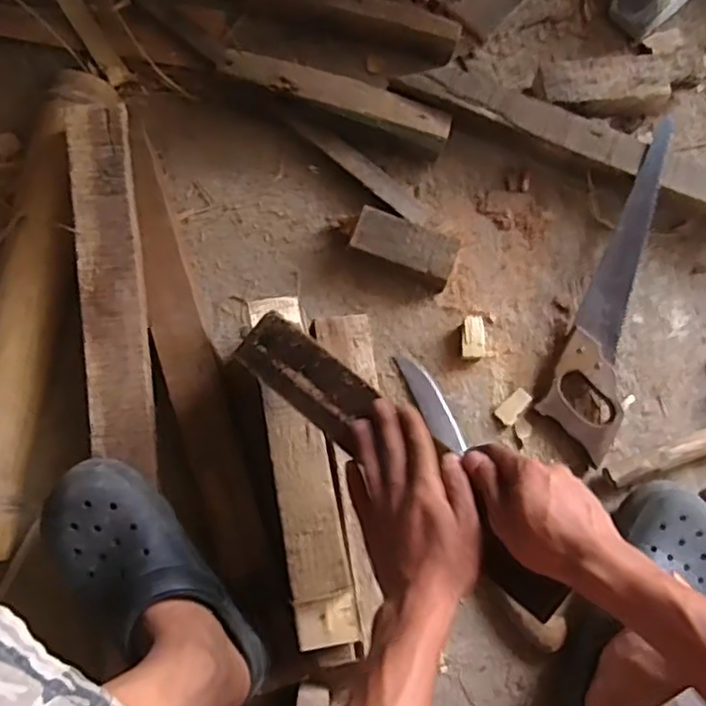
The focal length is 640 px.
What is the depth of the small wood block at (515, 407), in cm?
77.1
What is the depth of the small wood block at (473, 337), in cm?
78.3
